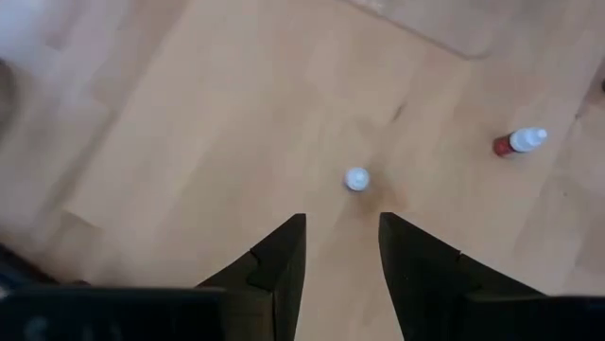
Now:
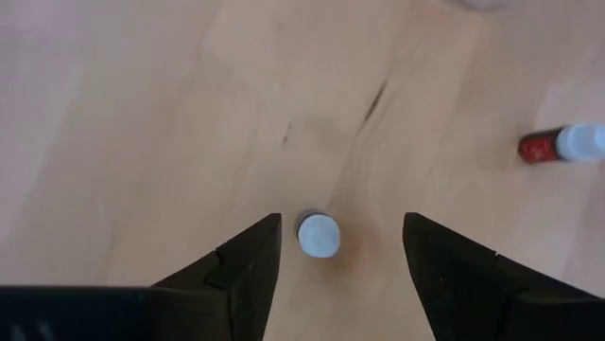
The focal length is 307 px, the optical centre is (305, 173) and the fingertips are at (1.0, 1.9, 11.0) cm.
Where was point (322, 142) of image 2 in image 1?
[365, 132]
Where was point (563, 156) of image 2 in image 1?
[516, 150]
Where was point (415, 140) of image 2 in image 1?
[422, 135]
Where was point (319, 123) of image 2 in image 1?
[363, 122]
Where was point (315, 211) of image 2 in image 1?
[357, 169]
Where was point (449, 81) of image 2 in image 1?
[447, 101]
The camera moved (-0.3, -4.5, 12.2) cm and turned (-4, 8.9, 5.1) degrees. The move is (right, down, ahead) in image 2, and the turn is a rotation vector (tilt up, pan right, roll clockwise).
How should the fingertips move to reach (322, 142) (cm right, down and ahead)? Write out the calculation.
Match in image 1: (365, 132)
Lens distortion: small
Without the rotation = (365, 132) rotated by (4, -8.9, -5.1) degrees = (312, 108)
Disparity in y = 108 − 142 = -34 px
Pixels from centre = 108 − 173 = -65 px
Depth = (focal length × move down − pixels from centre × move ahead) / disparity = (307 × (-4.5) − (-65) × 12.2) / (-34) = (-1381.5 − (-793)) / (-34) = -588.5 / (-34) = 17.3 cm
Right of the camera = (x − centre x) × depth / focal length = (322 − 305) × 17.3 / 307 = 1.0 cm
Down from the camera = (y − centre y) × depth / focal length = (142 − 173) × 17.3 / 307 = -1.7 cm
From the fingertips = (right, down, depth) − fingertips = (1.0, -1.7, 17.3) − (1.0, 1.9, 11.0) = (0.0, -3.6, 6.3) cm
If I closed now, would that point be between the fingertips? no
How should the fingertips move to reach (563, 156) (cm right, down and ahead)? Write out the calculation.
Match in image 1: (516, 150)
Lens distortion: small
Without the rotation = (516, 150) rotated by (4, -8.9, -5.1) degrees = (450, 116)
Disparity in x = 450 − 563 = -113 px
Pixels from centre = 450 − 305 = 145 px
Depth = (focal length × move right − pixels from centre × move ahead) / disparity = (307 × (-0.3) − 145 × 12.2) / (-113) = (-92.1 − 1769) / (-113) = -1861.1 / (-113) = 16.5 cm
Right of the camera ≈ 14.1 cm
Down from the camera ≈ -0.9 cm
From the fingertips = (right, down, depth) − fingertips = (14.1, -0.9, 16.5) − (1.0, 1.9, 11.0) = (13.1, -2.8, 5.5) cm
If I closed now, would that point be between the fingertips? no
